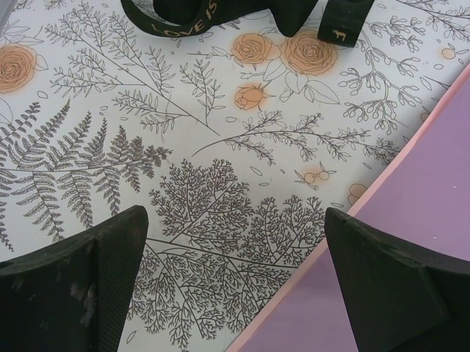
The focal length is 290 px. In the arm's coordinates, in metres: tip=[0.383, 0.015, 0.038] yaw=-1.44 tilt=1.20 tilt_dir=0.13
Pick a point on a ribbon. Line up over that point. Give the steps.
Ribbon: pixel (183, 23)
Going straight down, the gripper lands at: (234, 221)
Error right in the picture ≈ -0.037 m
Error up in the picture ≈ 0.134 m
Picture right, in the arm's axes = (cos(yaw), sin(yaw)) = (cos(-1.44), sin(-1.44)) = (0.130, -0.991)
Picture up, in the arm's axes = (-sin(yaw), cos(yaw)) = (0.991, 0.130)
Move = error right × picture right + error up × picture up = -0.037 × (0.130, -0.991) + 0.134 × (0.991, 0.130) = (0.128, 0.054) m
New position = tip + move = (0.383, 0.015) + (0.128, 0.054) = (0.511, 0.069) m
Length of the move = √(0.128² + 0.054²) = 0.139 m
Lined up before moving (within 0.02 m)? 0.139 ≥ 0.02, so no
